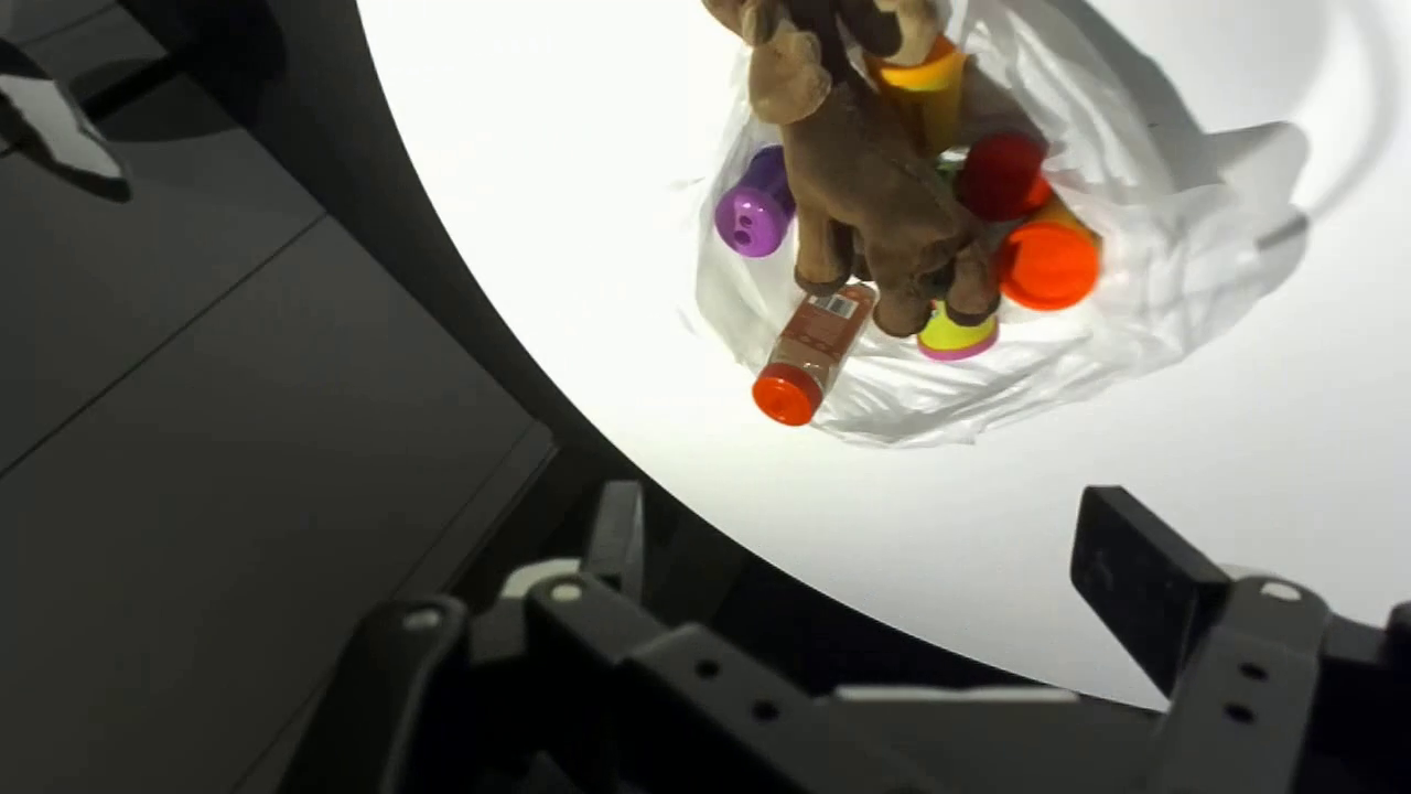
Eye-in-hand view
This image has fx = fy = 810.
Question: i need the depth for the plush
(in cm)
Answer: 36.0cm

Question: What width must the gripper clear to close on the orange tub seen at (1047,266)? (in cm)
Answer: 5.2cm

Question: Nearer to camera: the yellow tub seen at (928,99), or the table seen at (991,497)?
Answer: the yellow tub

